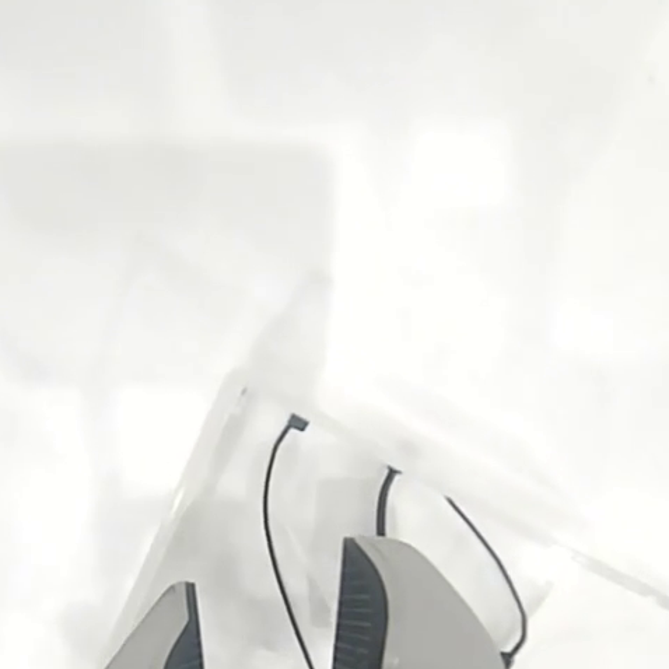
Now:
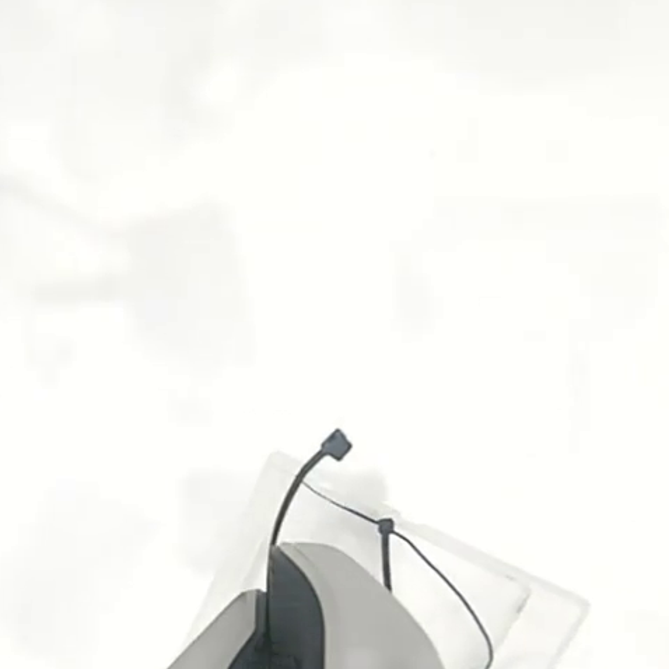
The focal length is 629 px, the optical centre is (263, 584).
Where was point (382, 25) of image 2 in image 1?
out of view
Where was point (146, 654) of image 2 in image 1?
[20, 610]
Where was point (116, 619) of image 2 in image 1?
out of view
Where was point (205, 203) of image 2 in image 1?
out of view
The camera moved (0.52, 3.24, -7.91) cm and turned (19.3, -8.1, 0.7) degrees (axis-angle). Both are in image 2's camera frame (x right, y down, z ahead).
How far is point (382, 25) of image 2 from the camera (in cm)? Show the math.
In image 1: out of view, so can't triangulate
Depth by eye ≈ 19.0 cm
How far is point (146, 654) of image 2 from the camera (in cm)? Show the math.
In image 1: (20, 610)
Lens distortion: small
With the camera's turn undone = (20, 610) rotated by (-19.3, 8.1, -0.7) degrees = (106, 830)
Shift in y = 830 − 654 = 176 px
Pixels from centre = 830 − 584 = 246 px
Depth = (focal length × move down − pixels from centre × move ahead) ÷ shift = (629 × 3.24 − 246 × (-7.91)) ÷ 176 = (2037.96 − (-1945.86)) ÷ 176 = 3983.82 ÷ 176 = 22.6 cm
